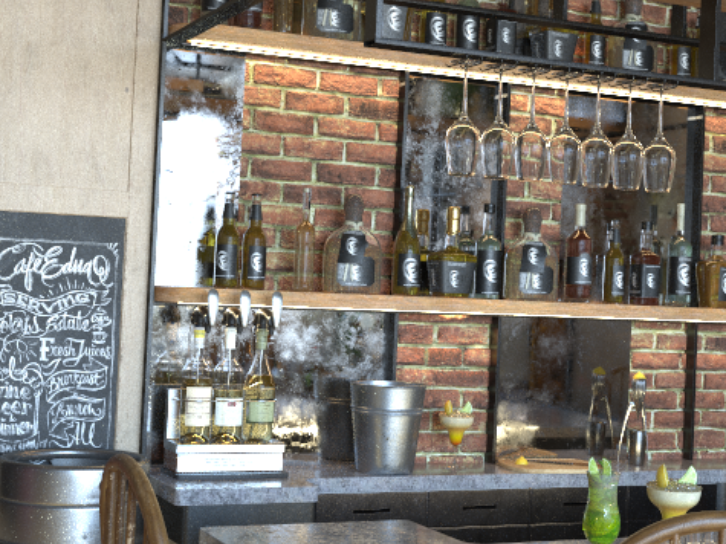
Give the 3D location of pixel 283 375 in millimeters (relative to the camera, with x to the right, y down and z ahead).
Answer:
(-223, 290, 3808)

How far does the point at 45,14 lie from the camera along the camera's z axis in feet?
11.6

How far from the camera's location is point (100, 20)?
3592mm

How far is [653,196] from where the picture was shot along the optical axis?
4.32 m

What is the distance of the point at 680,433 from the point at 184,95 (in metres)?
1.95

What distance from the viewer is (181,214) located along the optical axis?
3.69 metres

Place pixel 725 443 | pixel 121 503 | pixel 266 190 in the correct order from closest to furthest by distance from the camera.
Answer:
pixel 121 503 < pixel 266 190 < pixel 725 443

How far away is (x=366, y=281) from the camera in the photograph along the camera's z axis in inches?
148

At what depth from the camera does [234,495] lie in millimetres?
3360

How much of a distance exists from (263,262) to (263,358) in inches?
10.3

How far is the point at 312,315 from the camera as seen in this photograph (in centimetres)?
384

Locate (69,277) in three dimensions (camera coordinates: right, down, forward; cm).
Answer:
(-77, 1, 357)

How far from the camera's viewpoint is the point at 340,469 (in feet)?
12.4

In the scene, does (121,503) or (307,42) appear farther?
(307,42)

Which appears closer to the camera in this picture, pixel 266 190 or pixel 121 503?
pixel 121 503

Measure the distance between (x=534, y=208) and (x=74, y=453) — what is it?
4.94ft

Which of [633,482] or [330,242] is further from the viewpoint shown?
[633,482]

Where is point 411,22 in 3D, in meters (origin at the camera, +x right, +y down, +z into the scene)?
(0.14, -0.72, 3.85)

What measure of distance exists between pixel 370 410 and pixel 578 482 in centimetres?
69

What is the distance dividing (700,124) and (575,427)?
1.07 meters

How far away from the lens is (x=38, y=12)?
3.52 m

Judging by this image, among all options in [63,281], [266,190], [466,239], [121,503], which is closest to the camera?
[121,503]

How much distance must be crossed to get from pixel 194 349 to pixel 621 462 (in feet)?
4.80
